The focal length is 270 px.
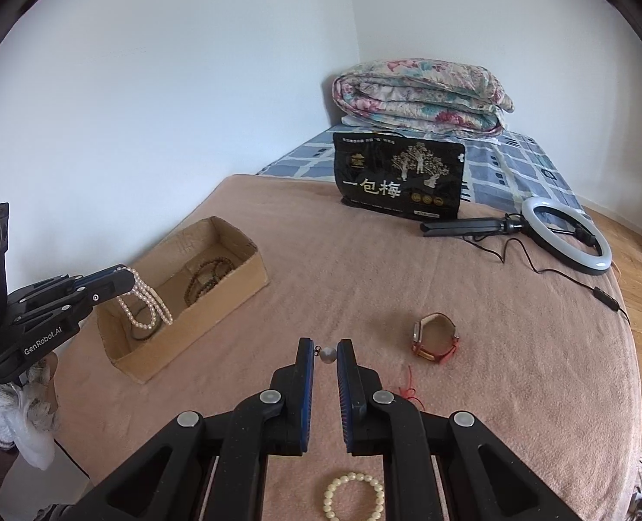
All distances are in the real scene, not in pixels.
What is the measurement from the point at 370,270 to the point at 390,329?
10.5cm

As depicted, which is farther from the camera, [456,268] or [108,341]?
[456,268]

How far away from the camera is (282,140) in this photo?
33.85 inches

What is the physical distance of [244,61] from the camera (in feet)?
1.95

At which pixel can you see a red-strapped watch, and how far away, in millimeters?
(435,336), 284 millimeters

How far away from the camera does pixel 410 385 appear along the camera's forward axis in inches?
9.77

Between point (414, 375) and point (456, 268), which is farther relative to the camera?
point (456, 268)

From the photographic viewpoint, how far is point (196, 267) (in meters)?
0.43

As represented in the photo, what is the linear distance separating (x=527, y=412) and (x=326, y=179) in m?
0.62

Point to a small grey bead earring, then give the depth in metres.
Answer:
(328,355), 0.120 metres

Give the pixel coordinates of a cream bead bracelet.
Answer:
(353, 500)

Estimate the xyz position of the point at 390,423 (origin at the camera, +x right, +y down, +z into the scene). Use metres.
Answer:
(0.019, 0.044, 0.060)

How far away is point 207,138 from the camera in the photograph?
59.2 cm

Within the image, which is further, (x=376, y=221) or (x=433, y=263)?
(x=376, y=221)

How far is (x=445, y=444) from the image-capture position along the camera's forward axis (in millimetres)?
55

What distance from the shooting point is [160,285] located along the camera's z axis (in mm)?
409

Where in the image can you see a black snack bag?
[401,177]

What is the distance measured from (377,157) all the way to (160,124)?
1.555 ft

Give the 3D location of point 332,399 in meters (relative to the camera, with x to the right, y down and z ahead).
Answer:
(0.012, 0.145, 0.249)

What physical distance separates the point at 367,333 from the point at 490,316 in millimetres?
171

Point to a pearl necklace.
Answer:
(146, 298)

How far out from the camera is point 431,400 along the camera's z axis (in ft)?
0.76

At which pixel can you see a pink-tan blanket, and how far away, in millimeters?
(405, 278), 364 millimeters
